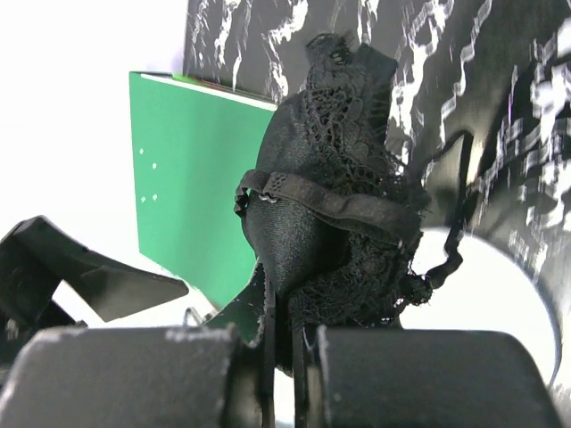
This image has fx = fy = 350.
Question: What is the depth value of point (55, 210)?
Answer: 57.8 cm

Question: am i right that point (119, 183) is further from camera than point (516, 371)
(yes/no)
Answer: yes

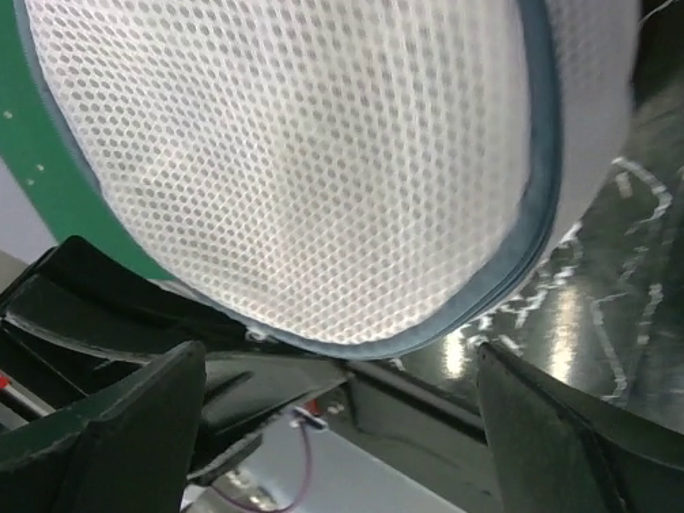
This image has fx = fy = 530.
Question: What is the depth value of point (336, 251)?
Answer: 15.7 cm

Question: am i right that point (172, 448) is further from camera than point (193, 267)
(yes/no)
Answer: no

